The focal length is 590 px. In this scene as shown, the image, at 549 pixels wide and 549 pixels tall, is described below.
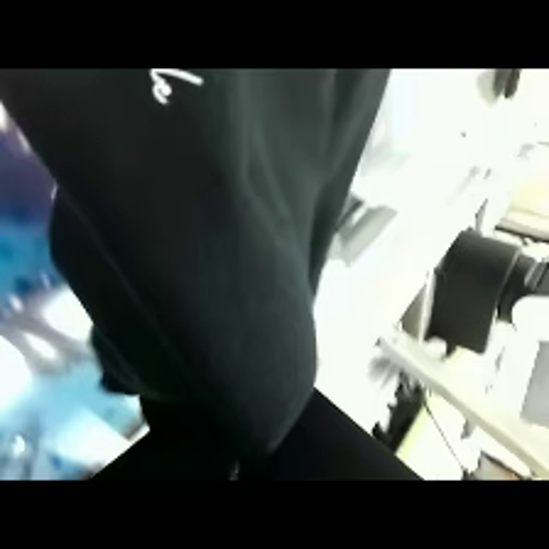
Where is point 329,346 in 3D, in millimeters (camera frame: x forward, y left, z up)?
(504, -63, -54)

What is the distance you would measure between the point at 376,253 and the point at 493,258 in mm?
188

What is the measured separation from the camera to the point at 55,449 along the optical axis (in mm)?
262

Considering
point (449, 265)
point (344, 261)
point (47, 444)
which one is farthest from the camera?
point (449, 265)

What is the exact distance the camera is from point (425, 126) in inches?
21.34

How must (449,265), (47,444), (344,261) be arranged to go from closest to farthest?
1. (47,444)
2. (344,261)
3. (449,265)

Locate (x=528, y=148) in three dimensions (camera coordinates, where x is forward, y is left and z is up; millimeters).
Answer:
(907, -419, 209)

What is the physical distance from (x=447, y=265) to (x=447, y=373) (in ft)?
0.538

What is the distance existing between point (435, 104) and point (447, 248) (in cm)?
18.4

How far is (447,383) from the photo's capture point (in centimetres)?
52.8

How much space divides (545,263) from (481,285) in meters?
0.070

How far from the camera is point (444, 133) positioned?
1.942 feet

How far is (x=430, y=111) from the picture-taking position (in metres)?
0.540

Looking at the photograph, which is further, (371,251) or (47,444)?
(371,251)

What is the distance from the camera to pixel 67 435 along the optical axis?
265 millimetres

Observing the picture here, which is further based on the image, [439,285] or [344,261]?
[439,285]

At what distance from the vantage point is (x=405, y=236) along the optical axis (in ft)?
1.915

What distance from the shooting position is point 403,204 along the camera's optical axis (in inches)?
21.91

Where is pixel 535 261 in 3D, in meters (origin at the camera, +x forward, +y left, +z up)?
(0.636, -0.302, 0.025)

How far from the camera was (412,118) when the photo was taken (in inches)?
20.16

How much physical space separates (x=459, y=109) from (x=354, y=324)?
254 millimetres

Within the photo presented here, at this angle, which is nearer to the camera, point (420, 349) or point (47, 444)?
point (47, 444)
